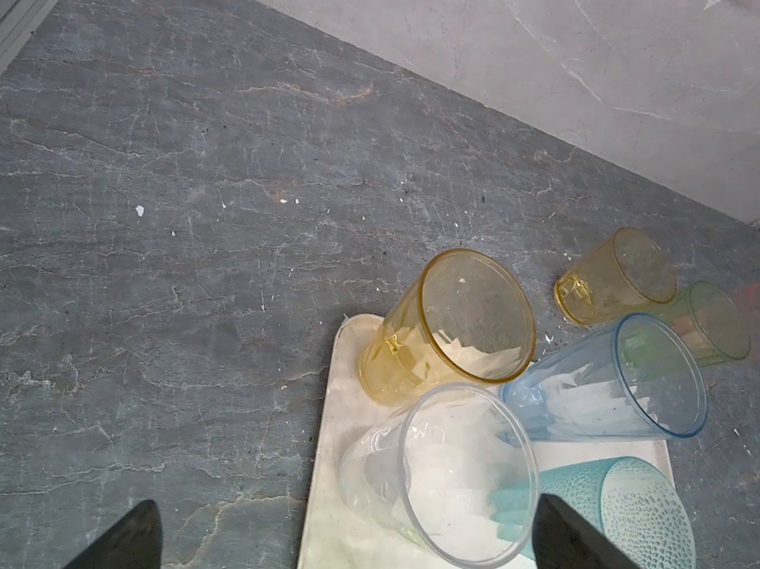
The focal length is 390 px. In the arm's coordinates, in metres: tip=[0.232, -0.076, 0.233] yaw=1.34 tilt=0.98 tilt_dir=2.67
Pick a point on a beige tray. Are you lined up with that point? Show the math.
Beige tray: pixel (352, 554)
Going straight down, the gripper lands at: (248, 519)
Error right in the image: about 0.079 m
Error up in the image: about -0.022 m
Image right, in the arm's axes = (cos(yaw), sin(yaw)) = (cos(1.34), sin(1.34)) = (0.229, 0.973)
Image up, in the arm's axes = (-sin(yaw), cos(yaw)) = (-0.973, 0.229)
Move = error right * image right + error up * image up = 0.079 * (0.229, 0.973) + (-0.022) * (-0.973, 0.229) = (0.039, 0.072) m
New position = tip + move = (0.232, -0.076) + (0.039, 0.072) = (0.271, -0.004) m
Length of the move = sqrt(0.039^2 + 0.072^2) = 0.082 m
Lined up (within 0.02 m)? 0.082 >= 0.02, so no
